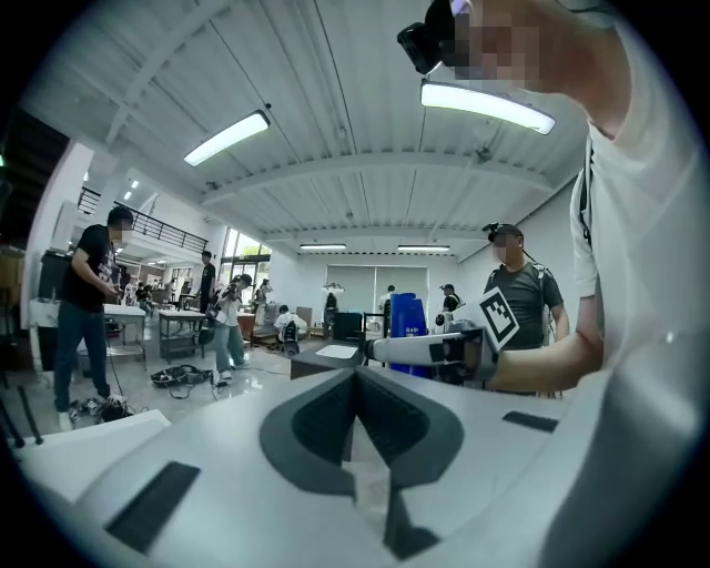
Q: Estimate the distance from the camera to the point at column 470, row 170. Answer in m.
A: 1.47 m
Q: If you measured straight from the bottle near column 405, row 323 to the point at column 364, row 146 with a ruler, what would you get? Answer in m.
A: 2.16 m
Q: In terms of distance to the camera, which is greater: the point at column 236, row 336 or the bottle near column 405, row 323?
A: The point at column 236, row 336
